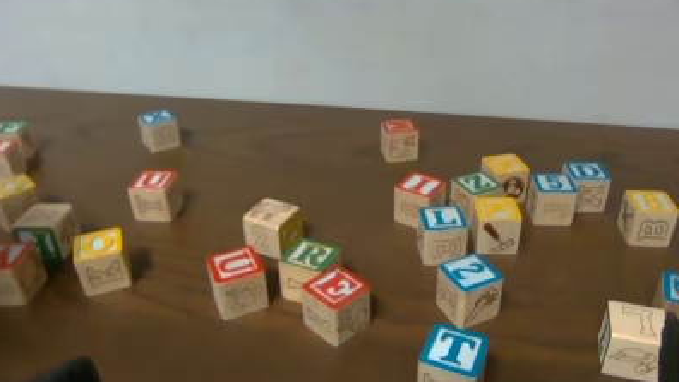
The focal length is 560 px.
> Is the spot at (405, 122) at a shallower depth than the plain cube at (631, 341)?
no
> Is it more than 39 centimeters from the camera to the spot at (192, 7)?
yes
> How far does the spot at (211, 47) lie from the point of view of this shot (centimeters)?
Estimated at 64.3 centimeters.
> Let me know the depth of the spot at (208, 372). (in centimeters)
I'd estimate 31.5 centimeters.
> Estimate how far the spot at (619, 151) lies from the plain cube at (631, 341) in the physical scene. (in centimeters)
29.6 centimeters or so.
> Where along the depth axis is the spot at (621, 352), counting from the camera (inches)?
The depth is 11.3 inches.
